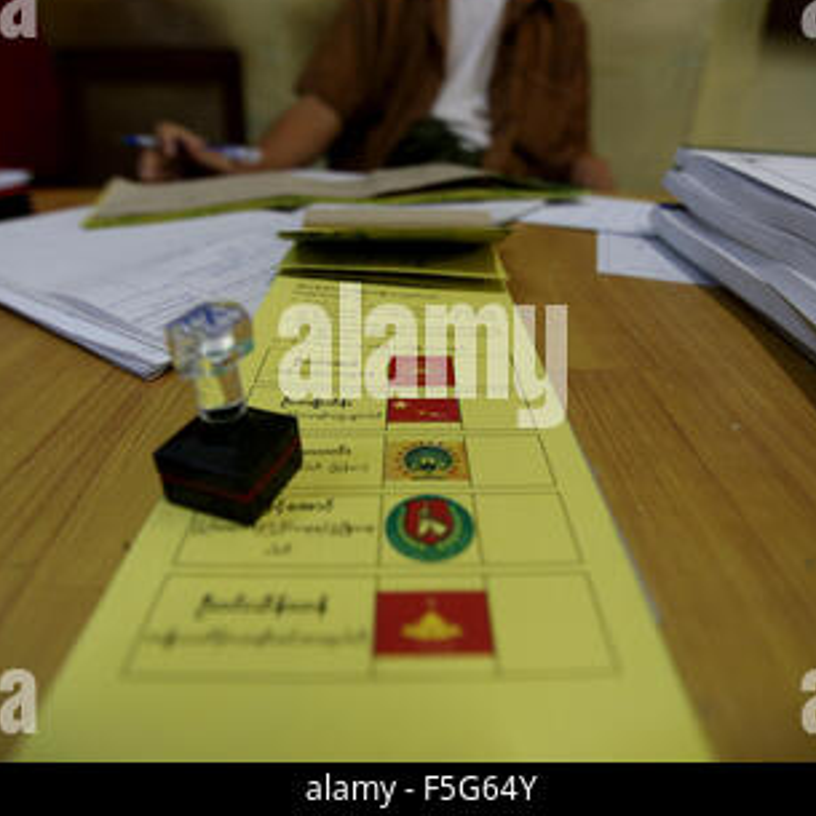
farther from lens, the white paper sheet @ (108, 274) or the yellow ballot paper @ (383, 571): the white paper sheet
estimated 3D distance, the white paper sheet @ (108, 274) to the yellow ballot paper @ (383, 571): 0.23 m
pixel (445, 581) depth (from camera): 0.16 m
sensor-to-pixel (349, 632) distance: 0.15 m
